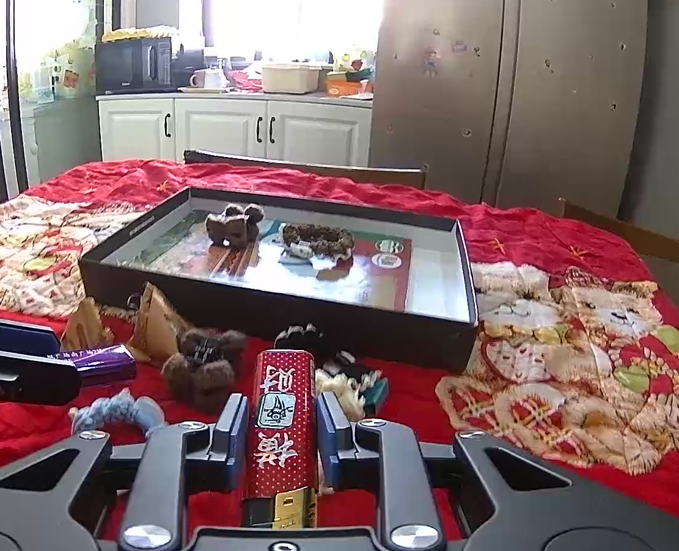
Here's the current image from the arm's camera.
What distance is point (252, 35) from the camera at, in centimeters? It's roughly 212.8 cm from the lens.
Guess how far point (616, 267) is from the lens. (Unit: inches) About 20.0 in from the camera.
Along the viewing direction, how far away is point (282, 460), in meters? It's roughly 0.117 m from the lens.
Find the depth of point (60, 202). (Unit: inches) Close to 22.5 in.
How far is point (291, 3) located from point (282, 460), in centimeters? About 239.8 cm.
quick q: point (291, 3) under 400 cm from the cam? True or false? true
